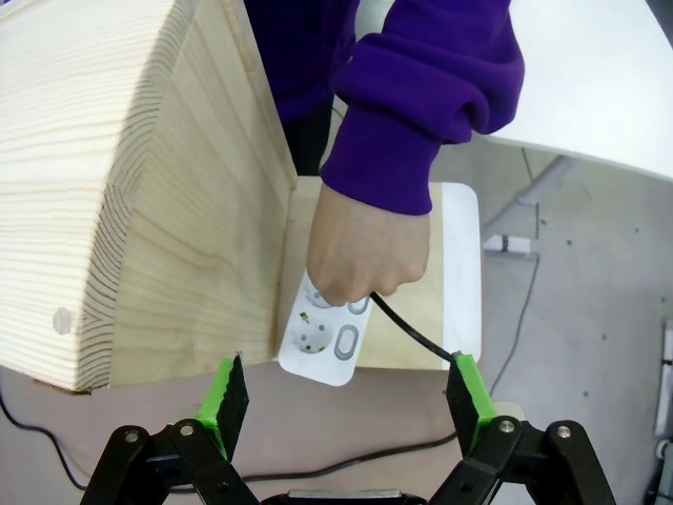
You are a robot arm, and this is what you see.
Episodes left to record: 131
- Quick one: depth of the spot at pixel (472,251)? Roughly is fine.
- 38 cm
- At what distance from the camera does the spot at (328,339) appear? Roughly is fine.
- 33 cm
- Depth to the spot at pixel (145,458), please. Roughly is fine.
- 8 cm
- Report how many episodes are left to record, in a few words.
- 131 episodes
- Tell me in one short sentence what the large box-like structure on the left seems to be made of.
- It seems to be made of light-coloured wood.
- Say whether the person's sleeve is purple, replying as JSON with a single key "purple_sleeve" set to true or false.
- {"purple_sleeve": true}
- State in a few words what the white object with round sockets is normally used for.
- Powering electrical devices
